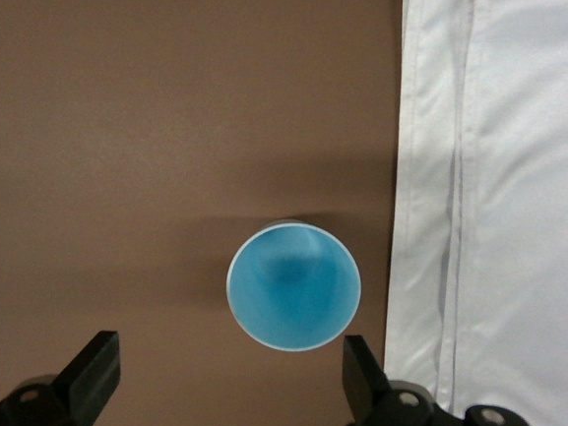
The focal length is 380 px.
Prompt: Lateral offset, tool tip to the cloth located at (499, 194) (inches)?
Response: right 7.6 in

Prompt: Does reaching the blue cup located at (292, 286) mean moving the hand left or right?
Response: right

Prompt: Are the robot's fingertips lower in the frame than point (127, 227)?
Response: yes

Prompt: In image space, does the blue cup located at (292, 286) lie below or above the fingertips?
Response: above

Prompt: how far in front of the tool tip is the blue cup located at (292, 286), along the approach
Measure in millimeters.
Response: around 135 mm

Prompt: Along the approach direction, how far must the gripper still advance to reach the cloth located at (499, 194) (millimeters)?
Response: around 128 mm

